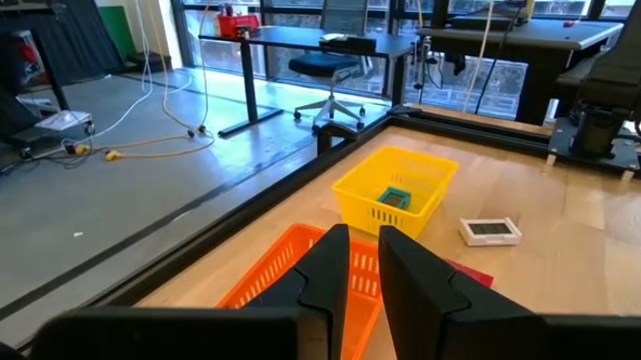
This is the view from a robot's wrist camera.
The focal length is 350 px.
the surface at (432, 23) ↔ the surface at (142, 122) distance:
282.5 cm
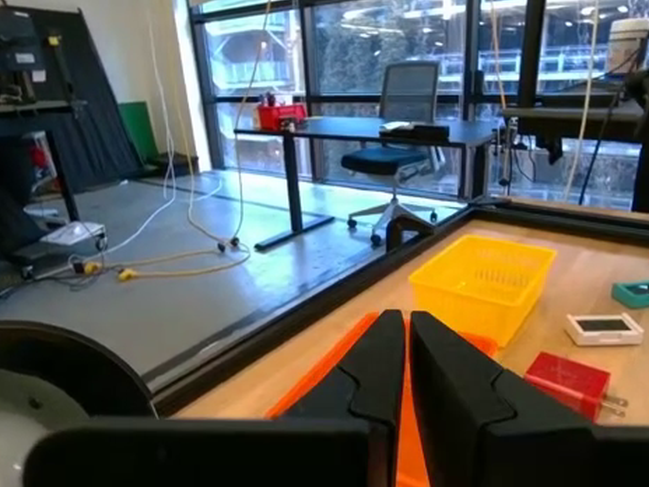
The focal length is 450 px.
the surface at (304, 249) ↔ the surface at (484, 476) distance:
294.8 cm
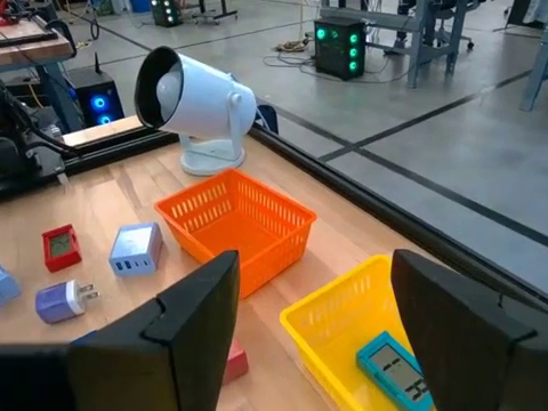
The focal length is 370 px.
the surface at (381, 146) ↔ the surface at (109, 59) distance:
355.8 cm
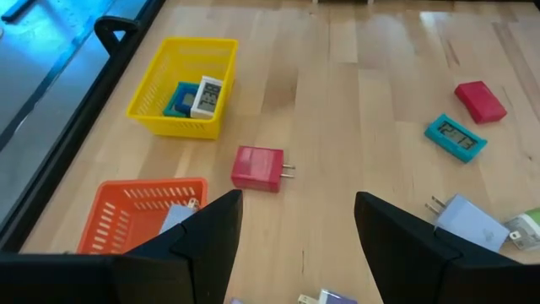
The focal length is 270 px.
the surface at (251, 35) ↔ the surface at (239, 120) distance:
19.4 cm
